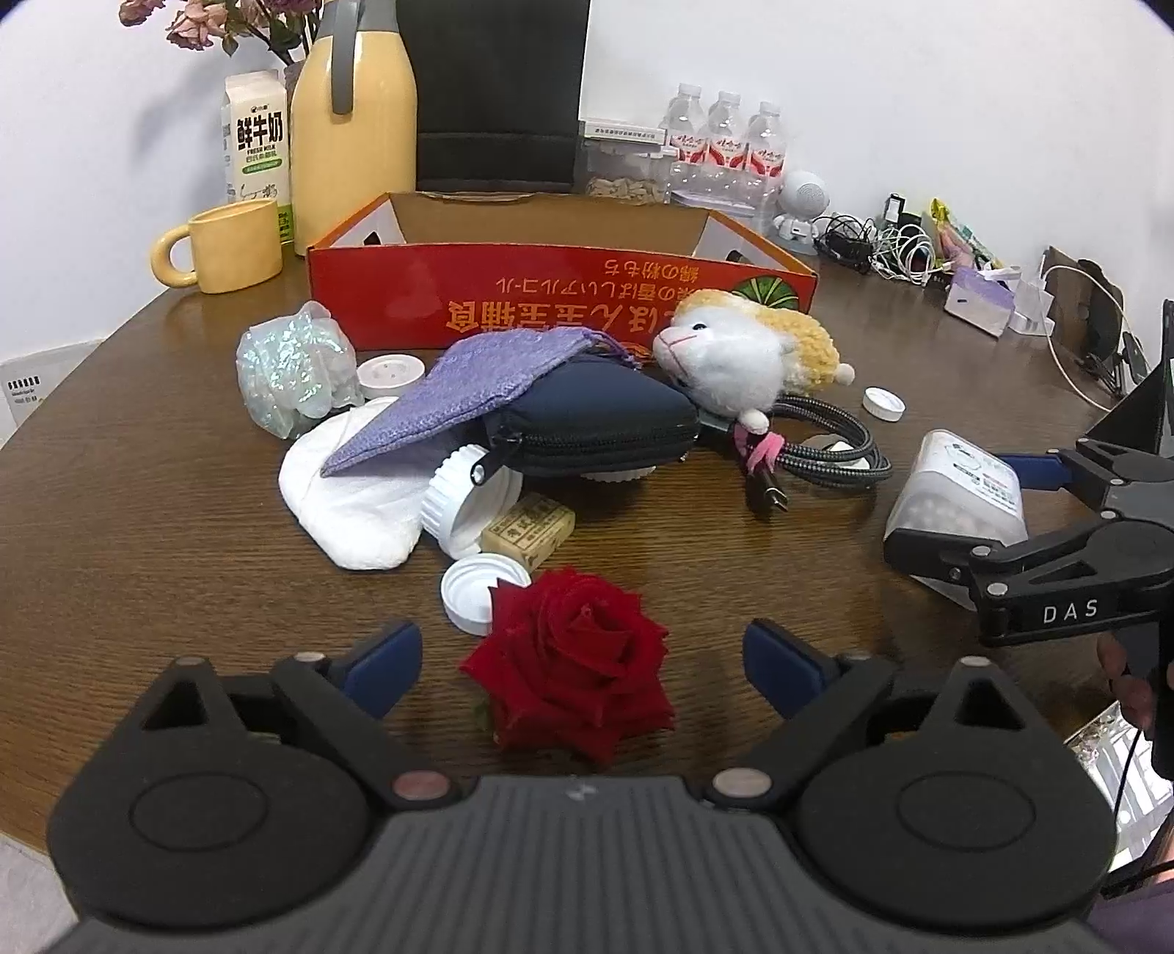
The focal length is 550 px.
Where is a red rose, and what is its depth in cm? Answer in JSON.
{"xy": [569, 660], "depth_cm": 13.3}
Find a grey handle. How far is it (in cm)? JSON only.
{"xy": [344, 48], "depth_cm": 33.5}
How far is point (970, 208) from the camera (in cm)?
75.3
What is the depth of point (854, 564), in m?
0.215
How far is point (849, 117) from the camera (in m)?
0.658
